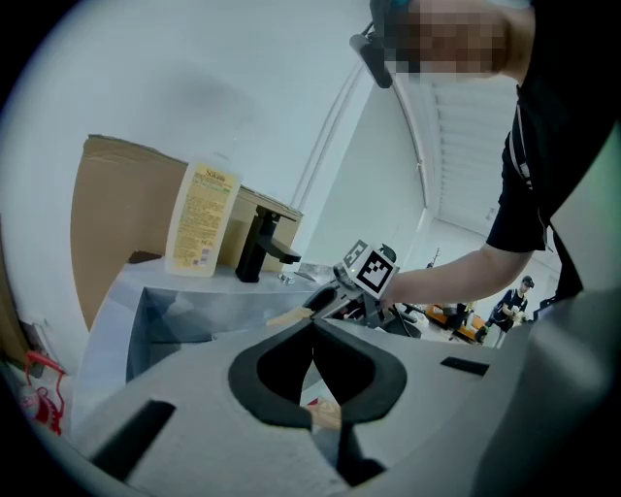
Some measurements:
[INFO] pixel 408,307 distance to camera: 1.2 m
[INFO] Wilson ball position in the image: Wilson ball not found
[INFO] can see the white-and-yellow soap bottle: True
